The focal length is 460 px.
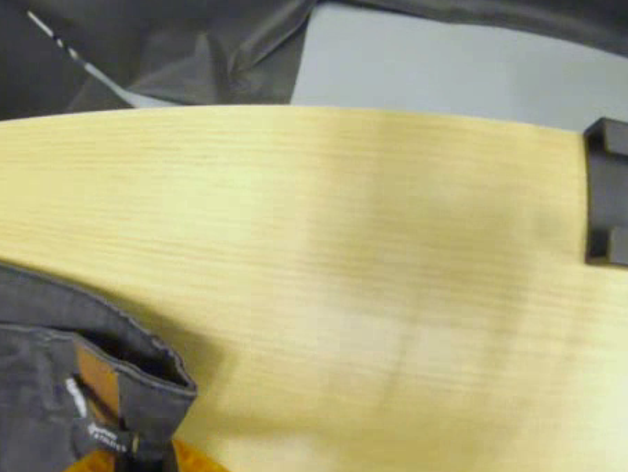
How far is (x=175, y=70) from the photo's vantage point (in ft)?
2.928

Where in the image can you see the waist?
(2,363)

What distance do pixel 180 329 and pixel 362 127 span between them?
0.130 m

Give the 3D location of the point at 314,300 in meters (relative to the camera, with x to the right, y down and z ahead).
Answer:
(0.001, 0.030, 0.186)

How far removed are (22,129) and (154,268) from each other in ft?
0.422

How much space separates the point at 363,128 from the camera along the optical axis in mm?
188

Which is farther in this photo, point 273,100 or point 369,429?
point 273,100

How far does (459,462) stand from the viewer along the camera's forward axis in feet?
0.560

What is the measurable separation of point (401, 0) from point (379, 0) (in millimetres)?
53

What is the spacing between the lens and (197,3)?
2.646ft

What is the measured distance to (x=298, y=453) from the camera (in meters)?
0.180

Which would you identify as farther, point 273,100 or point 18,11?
point 273,100

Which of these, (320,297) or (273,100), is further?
(273,100)

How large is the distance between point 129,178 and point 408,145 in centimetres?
13.2

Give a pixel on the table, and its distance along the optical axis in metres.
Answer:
(390,307), 0.181 metres

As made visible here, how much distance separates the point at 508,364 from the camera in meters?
0.172

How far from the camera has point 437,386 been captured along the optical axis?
0.575 feet

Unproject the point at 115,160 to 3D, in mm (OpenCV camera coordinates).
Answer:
(-96, -44, 203)

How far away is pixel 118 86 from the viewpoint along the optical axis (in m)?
0.934
